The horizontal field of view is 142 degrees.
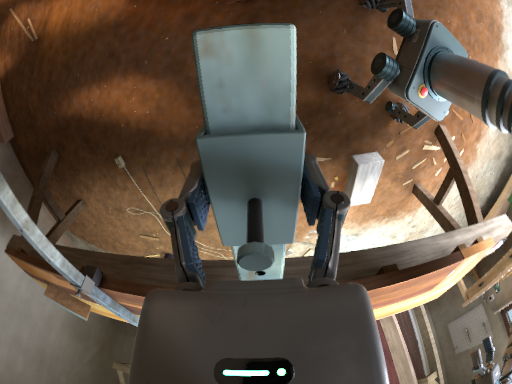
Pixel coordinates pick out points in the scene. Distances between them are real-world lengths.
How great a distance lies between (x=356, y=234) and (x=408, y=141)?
0.866m

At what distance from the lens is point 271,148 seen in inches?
3.96

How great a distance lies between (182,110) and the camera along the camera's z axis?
0.897 metres

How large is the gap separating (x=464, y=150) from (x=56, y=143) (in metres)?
3.009

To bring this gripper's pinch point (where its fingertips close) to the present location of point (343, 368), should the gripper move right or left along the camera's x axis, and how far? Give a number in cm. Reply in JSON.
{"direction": "right", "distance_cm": 2.2}

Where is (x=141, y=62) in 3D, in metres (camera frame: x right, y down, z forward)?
(-0.531, -0.600, 0.721)

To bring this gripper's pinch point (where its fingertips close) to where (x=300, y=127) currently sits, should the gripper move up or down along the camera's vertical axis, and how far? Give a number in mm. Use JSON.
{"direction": "up", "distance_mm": 25}

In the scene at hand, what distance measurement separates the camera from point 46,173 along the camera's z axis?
86.3 centimetres

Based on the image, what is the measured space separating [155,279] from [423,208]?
1952mm

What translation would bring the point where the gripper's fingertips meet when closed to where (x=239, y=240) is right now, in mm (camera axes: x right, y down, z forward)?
(-11, 43, 12)

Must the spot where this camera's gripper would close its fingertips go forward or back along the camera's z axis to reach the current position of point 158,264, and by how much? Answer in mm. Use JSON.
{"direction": "forward", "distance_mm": 424}

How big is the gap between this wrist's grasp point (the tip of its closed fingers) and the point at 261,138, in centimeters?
4.3

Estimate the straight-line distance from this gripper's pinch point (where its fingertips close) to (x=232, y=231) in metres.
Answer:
0.039

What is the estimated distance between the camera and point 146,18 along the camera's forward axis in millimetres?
586

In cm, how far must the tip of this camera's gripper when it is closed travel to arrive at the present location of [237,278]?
46.2

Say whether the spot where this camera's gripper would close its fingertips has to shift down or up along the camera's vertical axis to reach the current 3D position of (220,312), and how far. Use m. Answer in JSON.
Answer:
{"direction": "down", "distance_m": 0.040}

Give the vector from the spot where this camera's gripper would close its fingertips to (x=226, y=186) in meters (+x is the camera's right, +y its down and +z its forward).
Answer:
(-0.016, 0.005, -0.021)

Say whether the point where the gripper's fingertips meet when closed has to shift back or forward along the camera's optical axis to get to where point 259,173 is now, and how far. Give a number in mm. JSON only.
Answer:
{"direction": "back", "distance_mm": 26}

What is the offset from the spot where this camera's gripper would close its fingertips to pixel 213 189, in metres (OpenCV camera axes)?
(-0.023, 0.006, -0.019)

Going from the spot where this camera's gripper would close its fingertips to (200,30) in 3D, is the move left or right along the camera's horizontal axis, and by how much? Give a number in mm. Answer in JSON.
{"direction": "left", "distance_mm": 23}
